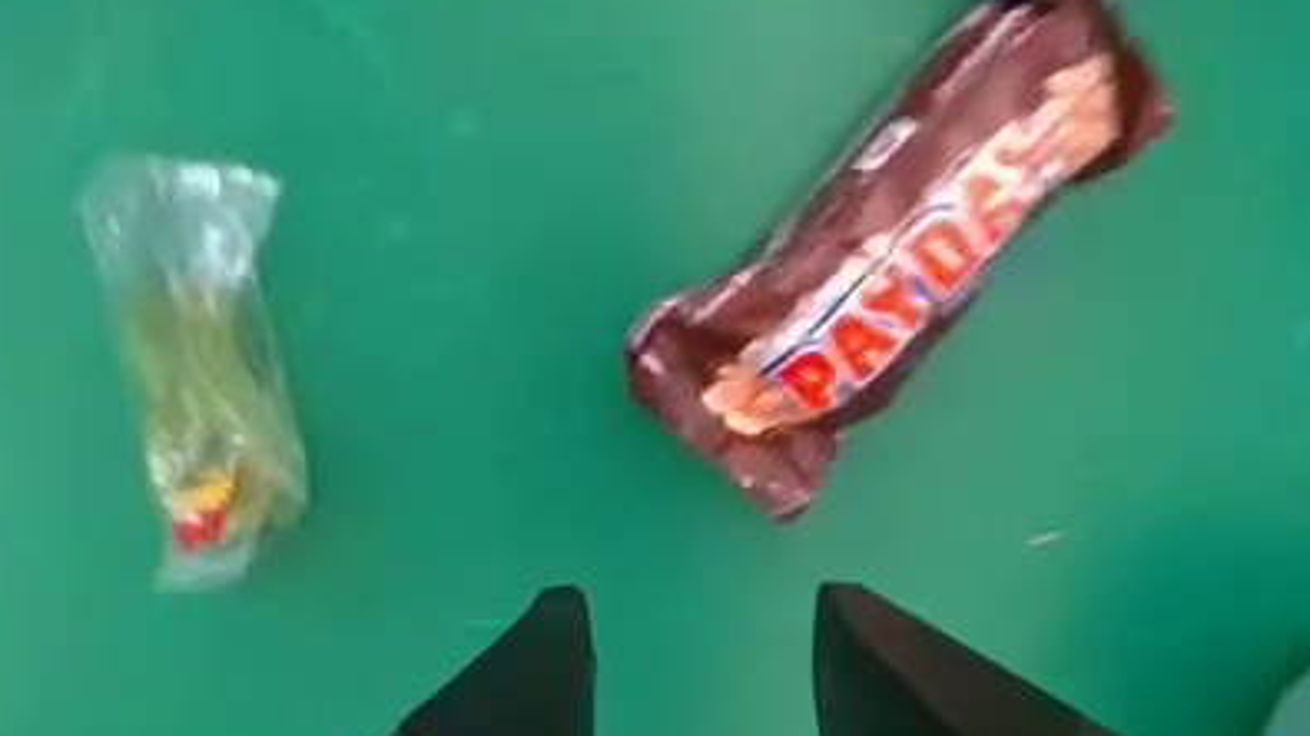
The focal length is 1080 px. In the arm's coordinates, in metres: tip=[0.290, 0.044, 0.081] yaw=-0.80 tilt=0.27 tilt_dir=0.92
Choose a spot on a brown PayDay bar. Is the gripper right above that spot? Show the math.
Brown PayDay bar: pixel (771, 356)
Going straight down, the gripper lands at: (668, 526)
Error right in the image ≈ 0.014 m
Error up in the image ≈ 0.031 m
Image right, in the arm's axes = (cos(yaw), sin(yaw)) = (cos(-0.80), sin(-0.80)) = (0.697, -0.717)
Image up, in the arm's axes = (-sin(yaw), cos(yaw)) = (0.717, 0.697)
Move = error right · image right + error up · image up = 0.014 · (0.697, -0.717) + 0.031 · (0.717, 0.697) = (0.032, 0.012) m
Target = tip + move = (0.290, 0.044) + (0.032, 0.012) = (0.322, 0.056) m
Distance to move = √(0.032² + 0.012²) = 0.034 m
Lined up (within 0.02 m)? 0.034 ≥ 0.02, so no
